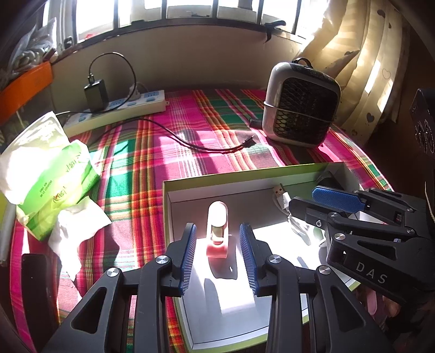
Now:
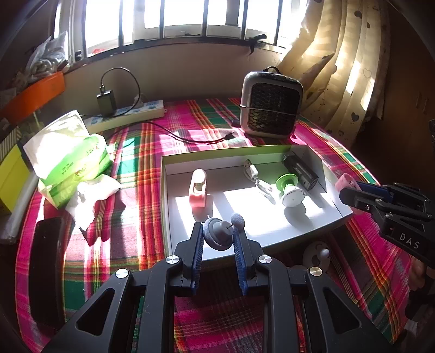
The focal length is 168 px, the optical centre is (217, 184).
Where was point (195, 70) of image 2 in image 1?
[202, 55]
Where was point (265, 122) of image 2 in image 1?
[294, 127]
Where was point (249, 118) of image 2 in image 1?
[276, 121]
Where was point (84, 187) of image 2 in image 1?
[66, 218]
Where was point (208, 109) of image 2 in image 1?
[219, 103]
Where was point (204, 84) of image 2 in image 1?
[213, 72]
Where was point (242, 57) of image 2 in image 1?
[257, 44]
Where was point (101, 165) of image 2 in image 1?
[85, 184]
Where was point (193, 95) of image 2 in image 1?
[200, 84]
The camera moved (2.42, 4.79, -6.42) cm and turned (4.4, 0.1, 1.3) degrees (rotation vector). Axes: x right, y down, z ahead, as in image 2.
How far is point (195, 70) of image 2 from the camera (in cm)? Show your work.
In image 1: (202, 55)
Lens distortion: too large to triangulate
Estimated depth ≈ 46.8 cm
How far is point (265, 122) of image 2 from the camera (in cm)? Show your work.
In image 1: (294, 127)
Lens distortion: too large to triangulate
Estimated depth ≈ 29.8 cm
